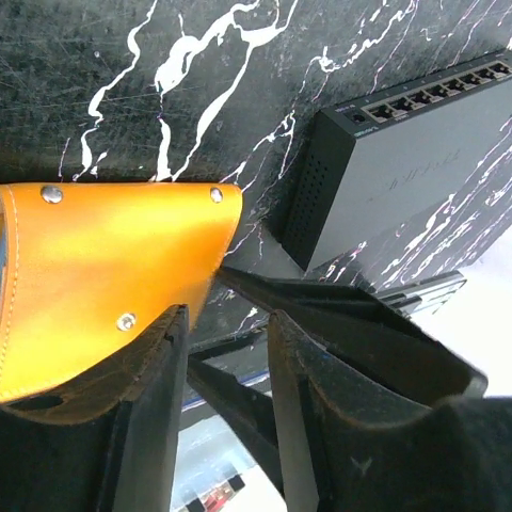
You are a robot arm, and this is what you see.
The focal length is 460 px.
Query: How far does the camera sit from the black network switch (cm)? Digits only.
Result: 23.0
Query: Q: lateral offset of the black network switch from the end effector's fingertips. I need it in cm.
Result: 8.8 right
